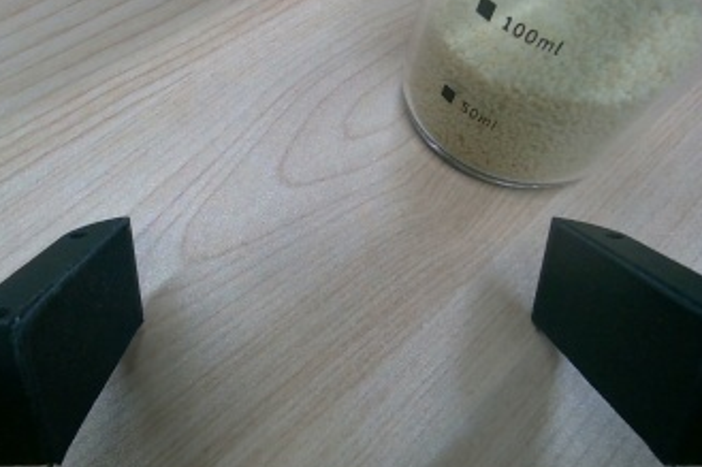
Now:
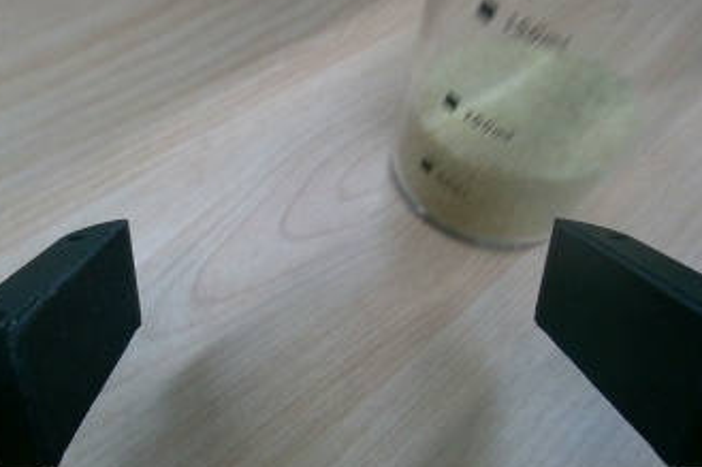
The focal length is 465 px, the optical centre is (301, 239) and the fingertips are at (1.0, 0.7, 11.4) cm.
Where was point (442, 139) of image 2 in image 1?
[469, 60]
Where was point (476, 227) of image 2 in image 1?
[503, 165]
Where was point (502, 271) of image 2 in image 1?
[532, 215]
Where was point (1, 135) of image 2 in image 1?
out of view
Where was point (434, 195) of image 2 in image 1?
[454, 129]
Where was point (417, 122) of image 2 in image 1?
[437, 41]
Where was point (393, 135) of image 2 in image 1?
[404, 64]
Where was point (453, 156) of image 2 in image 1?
[482, 80]
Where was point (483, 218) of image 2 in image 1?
[512, 154]
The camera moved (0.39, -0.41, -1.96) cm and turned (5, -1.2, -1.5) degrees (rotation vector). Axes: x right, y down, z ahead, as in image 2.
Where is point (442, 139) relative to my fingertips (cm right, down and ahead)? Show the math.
Match in image 1: (469, 60)
Lens distortion: small
Without the rotation = (469, 60) rotated by (-5, 1.2, 1.5) degrees = (479, 108)
Shift in x = 479 − 442 = 37 px
Pixels from centre = 479 − 301 = 178 px
Depth = (focal length × move right − pixels from centre × move ahead) / shift = (465 × 0.39 − 178 × (-1.96)) / 37 = (181.35 − (-348.88)) / 37 = 530.23 / 37 = 14.3 cm
Right of the camera = (x − centre x) × depth / focal length = (442 − 301) × 14.3 / 465 = 4.3 cm
Down from the camera = (y − centre y) × depth / focal length = (139 − 239) × 14.3 / 465 = -3.1 cm
Offset = (right, down, depth) − fingertips = (4.3, -3.1, 14.3) − (1.0, 0.7, 11.4) = (3.3, -3.8, 2.9) cm
Would closing now pinch that exact spot? no
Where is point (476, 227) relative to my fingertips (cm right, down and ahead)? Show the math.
Match in image 1: (503, 165)
Lens distortion: small
Without the rotation = (503, 165) rotated by (-5, 1.2, 1.5) degrees = (514, 211)
Shift in x = 514 − 476 = 38 px
Pixels from centre = 514 − 301 = 213 px
Depth = (focal length × move right − pixels from centre × move ahead) / shift = (465 × 0.39 − 213 × (-1.96)) / 38 = (181.35 − (-417.48)) / 38 = 598.83 / 38 = 15.8 cm
Right of the camera = (x − centre x) × depth / focal length = (476 − 301) × 15.8 / 465 = 5.9 cm
Down from the camera = (y − centre y) × depth / focal length = (227 − 239) × 15.8 / 465 = -0.4 cm
Offset = (right, down, depth) − fingertips = (5.9, -0.4, 15.8) − (1.0, 0.7, 11.4) = (4.9, -1.1, 4.4) cm
Would closing now pinch that exact spot? no
